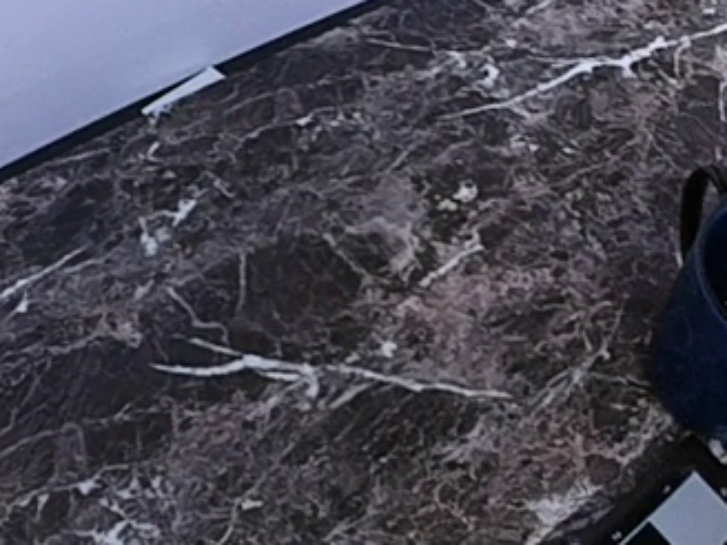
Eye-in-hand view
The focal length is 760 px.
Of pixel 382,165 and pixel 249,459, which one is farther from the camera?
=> Pixel 382,165
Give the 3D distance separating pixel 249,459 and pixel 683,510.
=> 194 mm
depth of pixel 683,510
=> 301 mm
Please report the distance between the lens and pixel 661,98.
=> 473 mm
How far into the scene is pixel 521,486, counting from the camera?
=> 328 mm
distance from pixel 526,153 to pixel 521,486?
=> 204 mm
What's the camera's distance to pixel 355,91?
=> 476 mm
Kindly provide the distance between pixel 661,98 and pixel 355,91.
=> 205 mm
